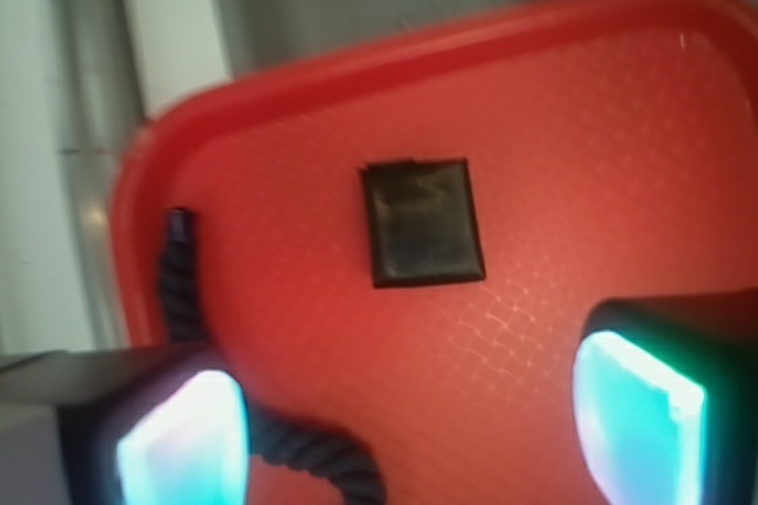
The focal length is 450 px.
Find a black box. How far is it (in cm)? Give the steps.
Pixel: (422, 220)
Endpoints: (416, 163), (430, 285)
Span in the image = sqrt((430 - 416)^2 + (285 - 163)^2) = 123 px
Actual span ≈ 4.8 cm
Depth = focal length * actual span / span in the image = 450 * 4.8 / 123 = 17.6 cm
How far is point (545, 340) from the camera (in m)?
0.186
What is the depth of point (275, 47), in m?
0.208
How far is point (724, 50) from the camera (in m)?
0.190
